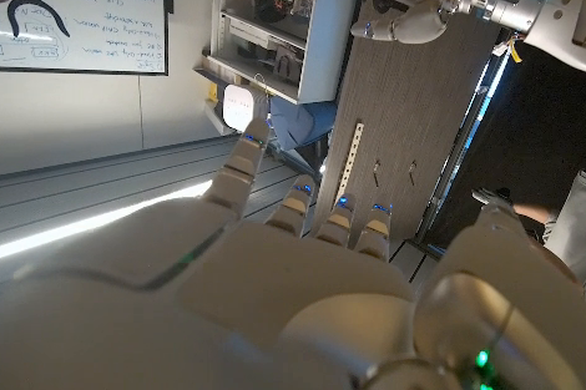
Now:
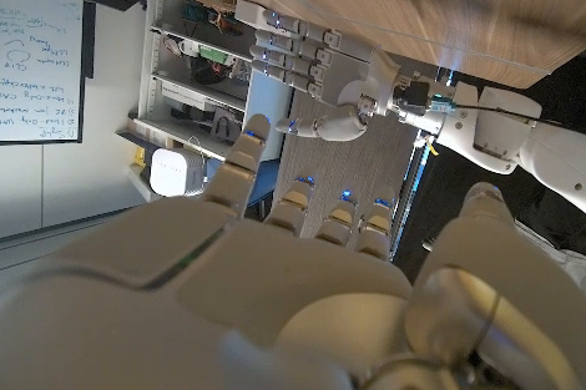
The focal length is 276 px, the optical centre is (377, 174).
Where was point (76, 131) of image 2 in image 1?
[163, 65]
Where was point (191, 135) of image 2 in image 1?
[256, 72]
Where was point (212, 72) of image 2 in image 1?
[274, 9]
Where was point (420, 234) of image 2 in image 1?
[472, 185]
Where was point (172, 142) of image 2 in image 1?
[240, 79]
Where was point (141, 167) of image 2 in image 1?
[214, 102]
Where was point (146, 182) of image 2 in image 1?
[220, 116]
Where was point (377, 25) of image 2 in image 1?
out of view
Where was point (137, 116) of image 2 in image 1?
[210, 53]
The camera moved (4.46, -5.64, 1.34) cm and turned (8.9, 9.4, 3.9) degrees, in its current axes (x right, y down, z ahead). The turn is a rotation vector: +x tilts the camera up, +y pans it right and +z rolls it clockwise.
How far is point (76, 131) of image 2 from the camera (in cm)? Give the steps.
Match in image 1: (163, 65)
Lens distortion: small, but non-square pixels can throw off triangulation
Depth by eye ≈ 161.1 cm
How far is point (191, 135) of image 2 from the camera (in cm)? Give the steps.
Match in image 1: (256, 72)
Lens distortion: small, but non-square pixels can throw off triangulation
Depth by eye ≈ 194.9 cm
